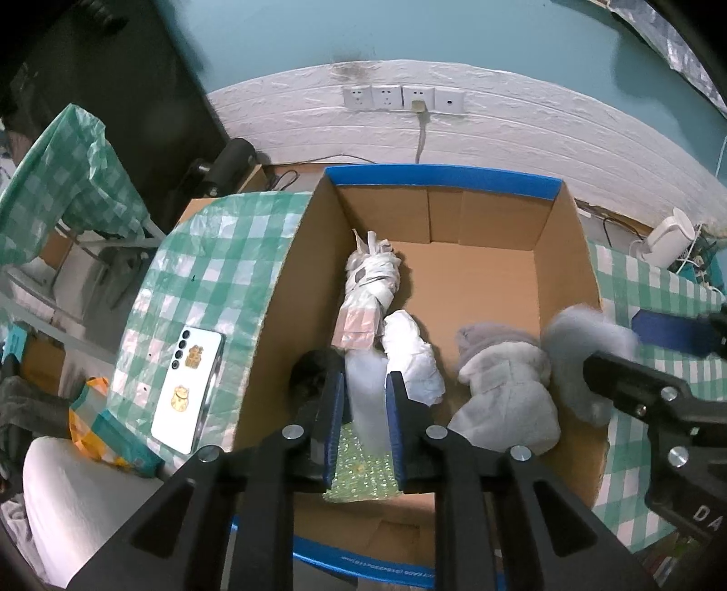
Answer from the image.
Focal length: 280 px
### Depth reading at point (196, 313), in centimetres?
33.6

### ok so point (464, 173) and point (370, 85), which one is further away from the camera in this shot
point (370, 85)

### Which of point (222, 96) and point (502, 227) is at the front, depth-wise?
point (502, 227)

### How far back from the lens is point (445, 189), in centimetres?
22.4

